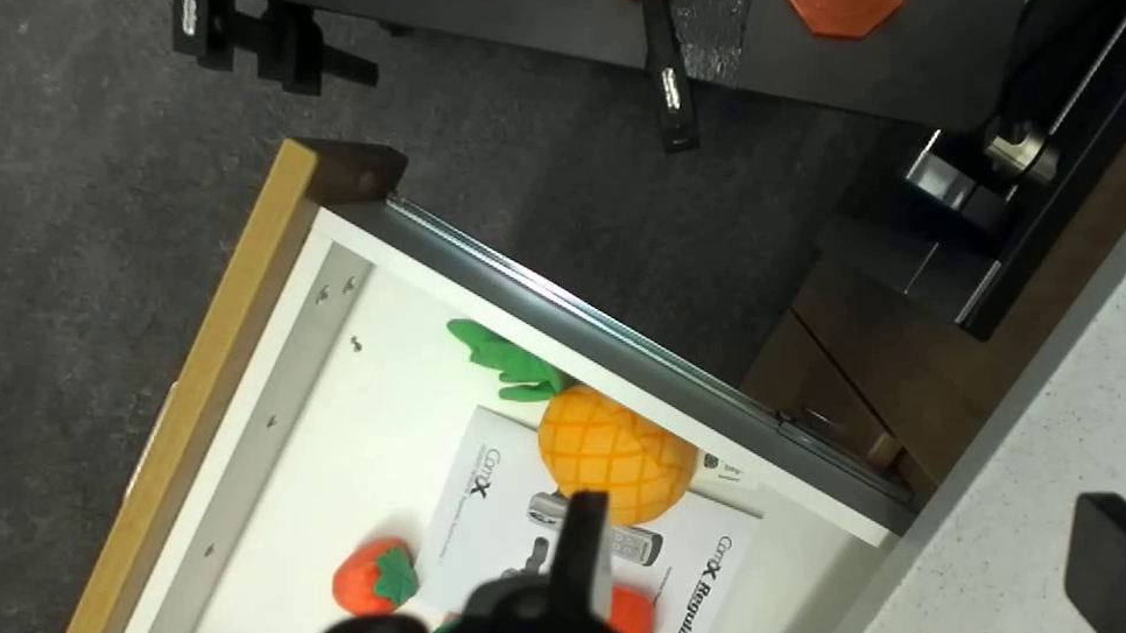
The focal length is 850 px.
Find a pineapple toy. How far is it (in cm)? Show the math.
Position in the image: (612, 452)
Edges: (542, 421), (679, 499)
Size in the image = √((679 - 542)² + (499 - 421)²) = 158 px
Real size ≈ 9.6 cm
Distance = focal length · real size / size in the image = 850 · 9.6 / 158 = 51.6 cm
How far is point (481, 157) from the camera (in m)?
1.259
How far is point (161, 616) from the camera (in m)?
0.530
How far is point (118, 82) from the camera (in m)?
1.244
